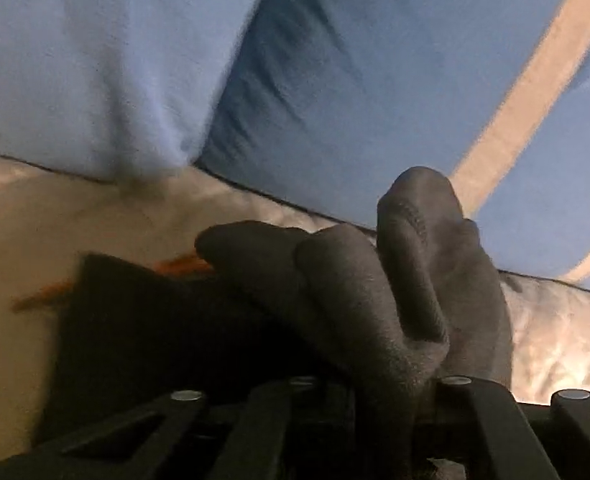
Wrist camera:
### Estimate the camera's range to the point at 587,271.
About 467 mm.

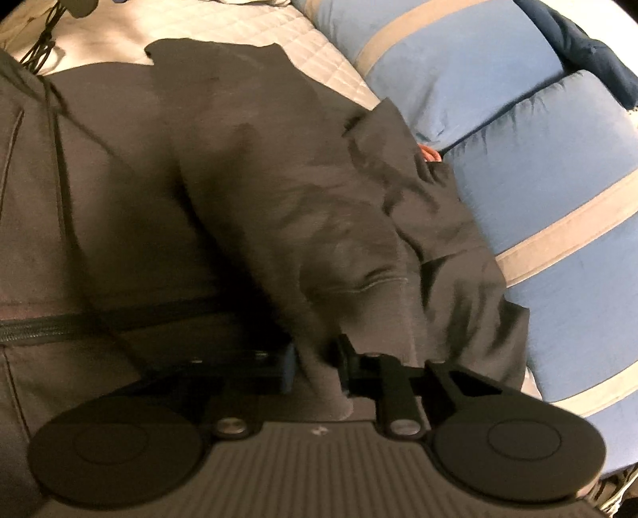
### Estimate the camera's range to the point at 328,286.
About 172 mm.

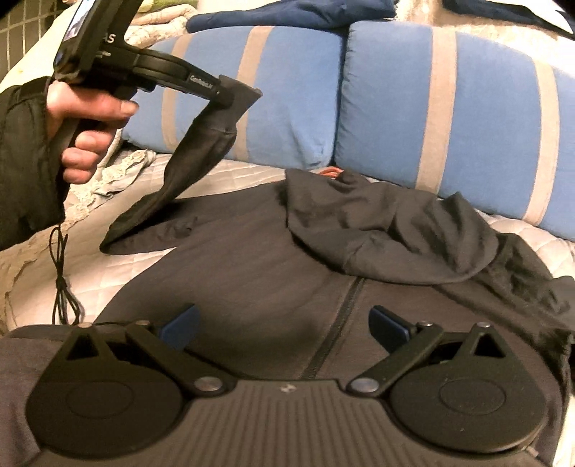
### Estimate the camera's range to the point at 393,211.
About 327 mm.

